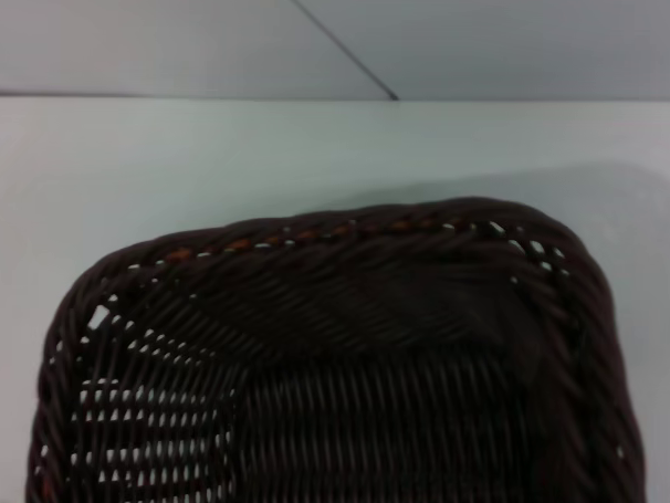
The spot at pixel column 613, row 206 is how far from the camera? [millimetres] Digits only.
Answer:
298
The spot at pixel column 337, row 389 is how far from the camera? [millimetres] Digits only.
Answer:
318
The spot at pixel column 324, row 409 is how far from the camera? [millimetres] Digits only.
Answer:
318
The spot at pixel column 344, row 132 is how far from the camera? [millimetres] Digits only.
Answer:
361
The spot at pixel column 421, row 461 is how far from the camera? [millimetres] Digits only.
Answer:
297
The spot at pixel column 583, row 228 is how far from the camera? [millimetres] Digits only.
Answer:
301
